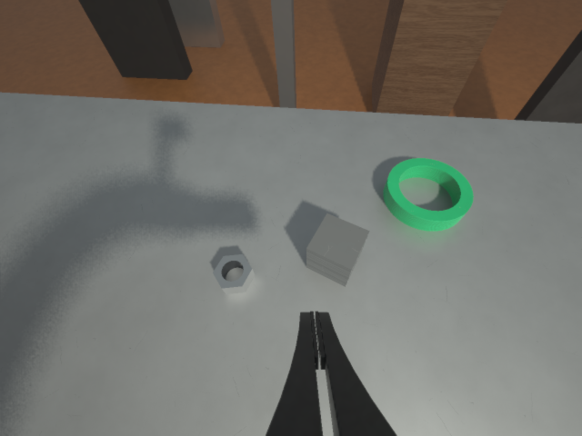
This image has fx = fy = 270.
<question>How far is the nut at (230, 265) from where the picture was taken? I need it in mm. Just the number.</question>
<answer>317</answer>
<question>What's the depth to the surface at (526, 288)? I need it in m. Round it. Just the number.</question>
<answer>0.30</answer>
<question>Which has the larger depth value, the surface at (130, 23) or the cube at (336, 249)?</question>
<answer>surface at (130, 23)</answer>
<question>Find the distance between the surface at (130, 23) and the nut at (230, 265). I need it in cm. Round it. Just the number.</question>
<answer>234</answer>
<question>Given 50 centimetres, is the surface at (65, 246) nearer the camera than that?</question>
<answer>Yes</answer>
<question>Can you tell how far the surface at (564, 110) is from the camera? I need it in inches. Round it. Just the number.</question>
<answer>42</answer>
